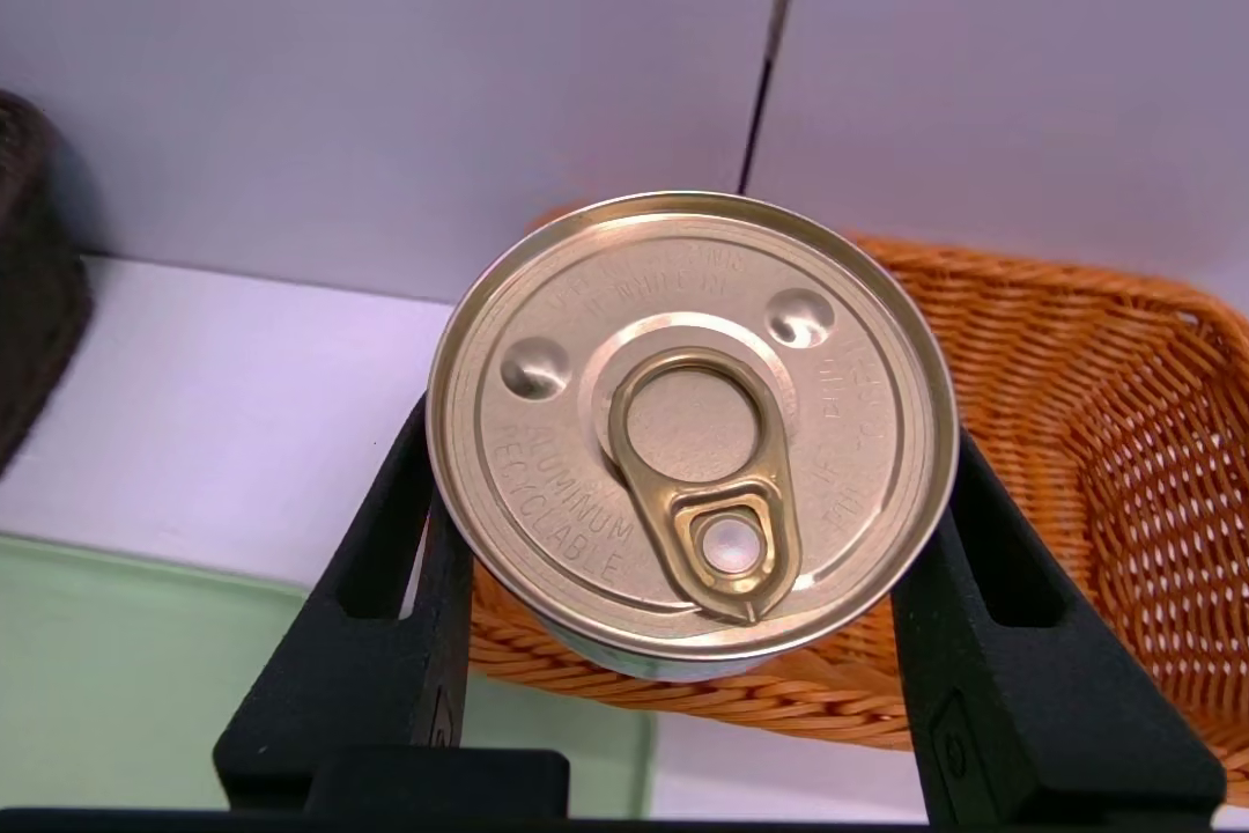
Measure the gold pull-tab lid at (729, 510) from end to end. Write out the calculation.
True size ≈ 3.5 cm
Endpoints: (660, 353), (773, 608)
Size in pixels = √((773 − 660)² + (608 − 353)²) = 279 px
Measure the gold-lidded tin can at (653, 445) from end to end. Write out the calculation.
True size ≈ 6.8 cm
Endpoints: (467, 539), (919, 312)
Size in pixels = √((919 − 467)² + (539 − 312)²) = 506 px
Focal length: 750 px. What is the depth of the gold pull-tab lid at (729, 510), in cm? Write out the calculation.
Distance = focal length × true size ÷ size in pixels = 750 × 3.5 ÷ 279 = 9.4 cm
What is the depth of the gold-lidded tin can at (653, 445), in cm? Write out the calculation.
Distance = focal length × true size ÷ size in pixels = 750 × 6.8 ÷ 506 = 10.1 cm
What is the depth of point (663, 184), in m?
0.316
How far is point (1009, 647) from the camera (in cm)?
8.0
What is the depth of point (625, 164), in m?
0.312
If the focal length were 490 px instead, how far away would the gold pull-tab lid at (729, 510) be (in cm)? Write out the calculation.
Distance = focal length × true size ÷ size in pixels = 490 × 3.5 ÷ 279 = 6.1 cm
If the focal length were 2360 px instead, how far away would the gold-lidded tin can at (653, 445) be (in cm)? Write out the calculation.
Distance = focal length × true size ÷ size in pixels = 2360 × 6.8 ÷ 506 = 31.7 cm
